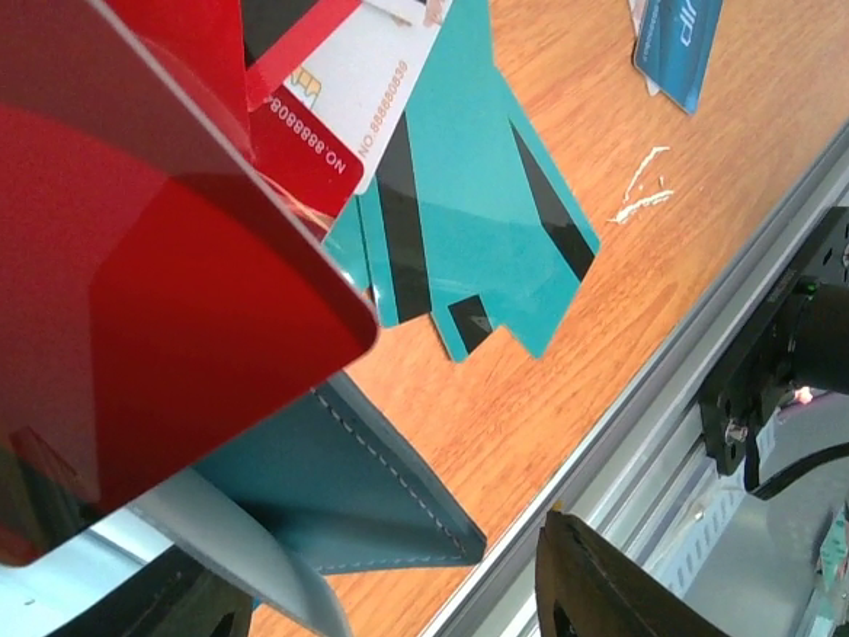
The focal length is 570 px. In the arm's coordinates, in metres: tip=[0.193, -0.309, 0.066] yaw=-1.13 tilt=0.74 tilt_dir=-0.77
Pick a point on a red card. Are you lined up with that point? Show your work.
Red card: pixel (303, 160)
Where the gripper would land if it went straight down: (244, 446)
Gap right in the picture ≈ 0.016 m
Gap up in the picture ≈ 0.067 m
Picture right, in the arm's axes = (cos(yaw), sin(yaw)) = (cos(-1.13), sin(-1.13)) = (0.427, -0.904)
Picture up, in the arm's axes = (-sin(yaw), cos(yaw)) = (0.904, 0.427)
Move = gap right × picture right + gap up × picture up = 0.016 × (0.427, -0.904) + 0.067 × (0.904, 0.427) = (0.067, 0.014) m
Target = tip + move = (0.193, -0.309) + (0.067, 0.014) = (0.260, -0.295) m
Distance to move = √(0.067² + 0.014²) = 0.068 m
Lined up (within 0.02 m)? 0.068 ≥ 0.02, so no
